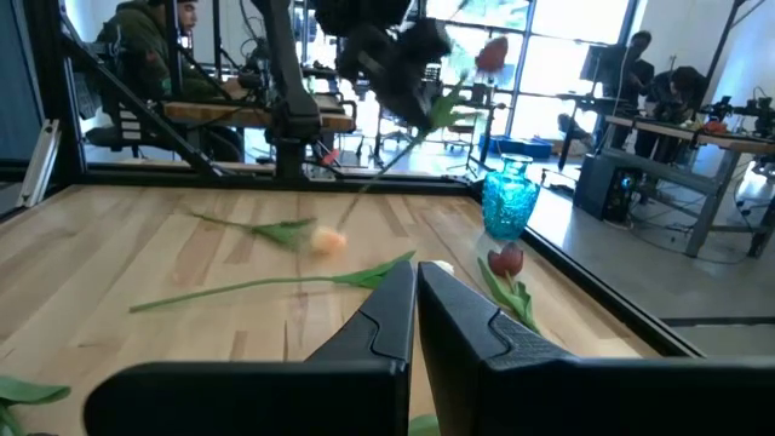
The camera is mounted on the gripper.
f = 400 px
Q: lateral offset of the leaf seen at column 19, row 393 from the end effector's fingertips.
265 mm to the left
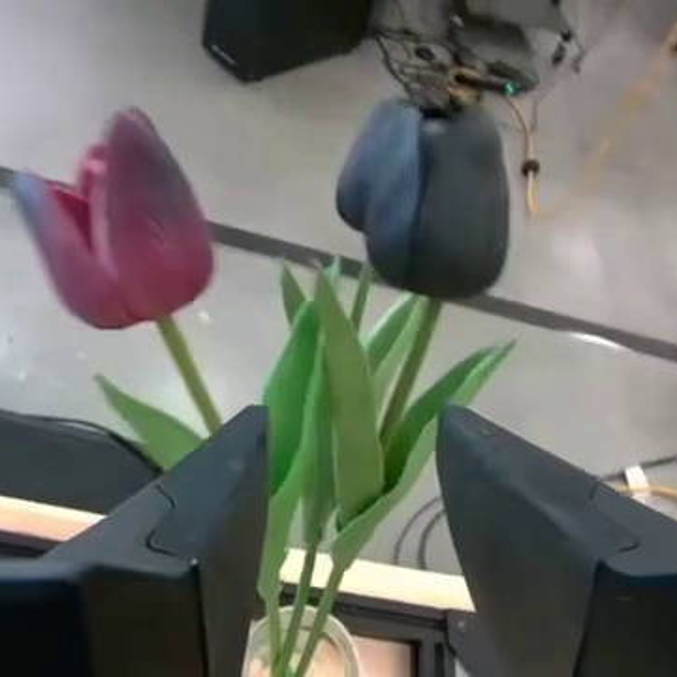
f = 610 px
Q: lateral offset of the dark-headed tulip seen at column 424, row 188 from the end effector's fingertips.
15 mm to the right
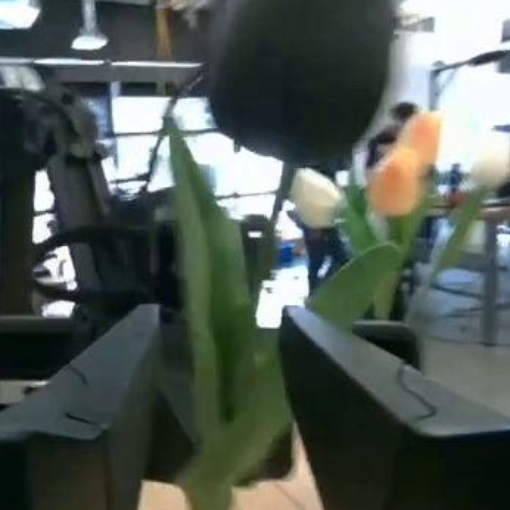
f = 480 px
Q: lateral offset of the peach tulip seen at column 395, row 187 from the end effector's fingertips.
126 mm to the right
